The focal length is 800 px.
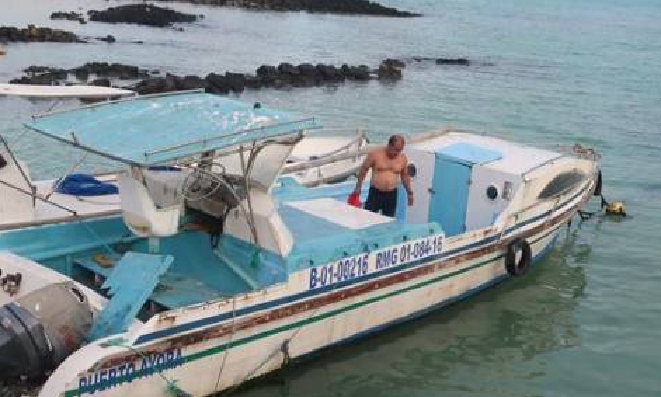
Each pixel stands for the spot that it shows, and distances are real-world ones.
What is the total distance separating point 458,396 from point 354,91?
86.2 ft

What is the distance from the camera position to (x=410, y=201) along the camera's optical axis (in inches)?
498

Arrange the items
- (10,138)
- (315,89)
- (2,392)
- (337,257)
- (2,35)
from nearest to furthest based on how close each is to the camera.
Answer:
(2,392), (337,257), (10,138), (315,89), (2,35)

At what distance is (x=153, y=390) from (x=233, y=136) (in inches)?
117

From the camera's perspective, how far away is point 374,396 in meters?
10.2

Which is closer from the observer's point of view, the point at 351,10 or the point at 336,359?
the point at 336,359

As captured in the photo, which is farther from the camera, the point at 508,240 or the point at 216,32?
the point at 216,32

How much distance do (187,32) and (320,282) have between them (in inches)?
1846

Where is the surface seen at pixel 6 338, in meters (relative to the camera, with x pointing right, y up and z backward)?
(-3.18, -1.39, -8.12)

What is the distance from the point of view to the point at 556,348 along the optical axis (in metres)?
11.8

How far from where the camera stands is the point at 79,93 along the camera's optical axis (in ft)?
40.4

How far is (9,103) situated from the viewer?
28.7 metres

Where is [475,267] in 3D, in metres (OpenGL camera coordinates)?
(2.32, -1.10, -12.65)

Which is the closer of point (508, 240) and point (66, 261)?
point (66, 261)

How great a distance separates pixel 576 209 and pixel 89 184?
8.94 metres

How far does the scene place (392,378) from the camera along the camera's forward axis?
1062cm

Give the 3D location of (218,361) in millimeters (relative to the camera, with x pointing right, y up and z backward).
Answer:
(-1294, -1891, -9354)

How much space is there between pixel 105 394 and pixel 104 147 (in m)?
2.68

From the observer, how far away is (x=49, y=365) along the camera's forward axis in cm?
831

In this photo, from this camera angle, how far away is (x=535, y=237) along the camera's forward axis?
13.7 meters

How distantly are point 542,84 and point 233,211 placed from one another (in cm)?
3186

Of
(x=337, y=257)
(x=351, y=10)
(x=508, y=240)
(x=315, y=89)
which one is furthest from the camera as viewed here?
(x=351, y=10)

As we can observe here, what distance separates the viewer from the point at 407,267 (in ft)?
37.1
